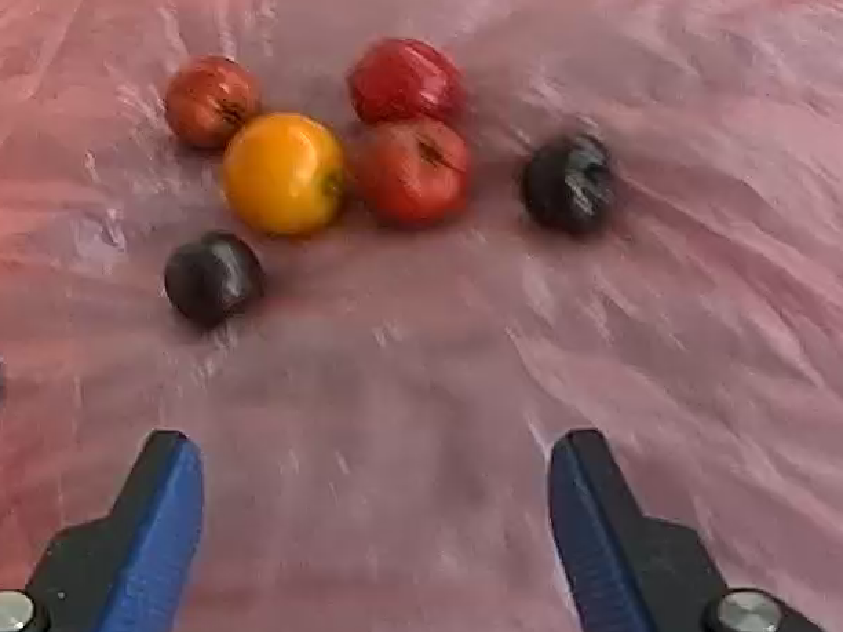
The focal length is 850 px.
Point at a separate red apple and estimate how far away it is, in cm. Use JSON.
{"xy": [402, 167], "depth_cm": 24.0}
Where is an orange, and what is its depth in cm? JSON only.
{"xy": [280, 160], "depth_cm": 25.4}
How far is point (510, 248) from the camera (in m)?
0.229
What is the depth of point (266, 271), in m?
0.249
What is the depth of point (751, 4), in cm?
25.8
